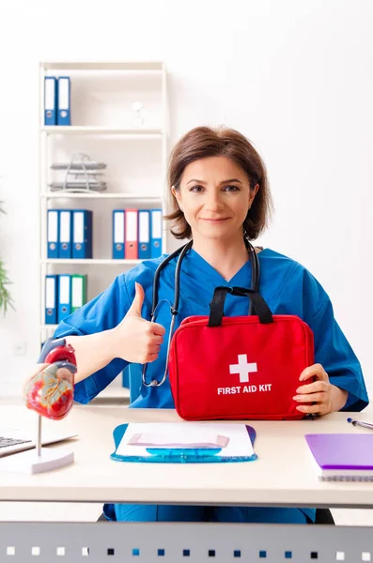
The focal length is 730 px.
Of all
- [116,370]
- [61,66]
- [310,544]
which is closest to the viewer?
[310,544]

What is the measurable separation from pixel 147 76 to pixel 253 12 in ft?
2.58

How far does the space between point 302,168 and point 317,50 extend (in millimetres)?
754

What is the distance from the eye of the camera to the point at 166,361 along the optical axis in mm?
1603

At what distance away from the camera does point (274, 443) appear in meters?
1.23

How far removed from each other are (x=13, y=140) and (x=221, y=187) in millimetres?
3335

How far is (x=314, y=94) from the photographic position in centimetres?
461

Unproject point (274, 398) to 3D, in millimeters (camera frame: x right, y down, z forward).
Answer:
(172, 228, 1421)

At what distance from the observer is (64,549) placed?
108 cm

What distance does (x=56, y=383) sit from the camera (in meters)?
1.09

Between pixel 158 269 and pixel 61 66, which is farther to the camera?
pixel 61 66

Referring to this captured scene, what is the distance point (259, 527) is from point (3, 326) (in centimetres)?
391

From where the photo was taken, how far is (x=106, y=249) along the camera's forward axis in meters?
4.72

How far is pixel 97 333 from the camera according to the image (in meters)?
1.51

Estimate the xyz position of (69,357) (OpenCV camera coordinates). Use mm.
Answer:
(-181, 118, 1136)

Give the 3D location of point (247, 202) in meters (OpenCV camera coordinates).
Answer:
(0.14, -0.19, 1.70)

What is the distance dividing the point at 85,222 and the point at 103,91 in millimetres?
906

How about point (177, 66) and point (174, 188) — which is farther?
point (177, 66)

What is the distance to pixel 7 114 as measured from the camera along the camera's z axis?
185 inches

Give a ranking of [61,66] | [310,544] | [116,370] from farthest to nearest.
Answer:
[61,66], [116,370], [310,544]

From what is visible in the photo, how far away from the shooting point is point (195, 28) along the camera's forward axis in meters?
4.66

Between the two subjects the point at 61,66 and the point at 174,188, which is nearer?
the point at 174,188

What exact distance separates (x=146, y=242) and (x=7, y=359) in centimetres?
122
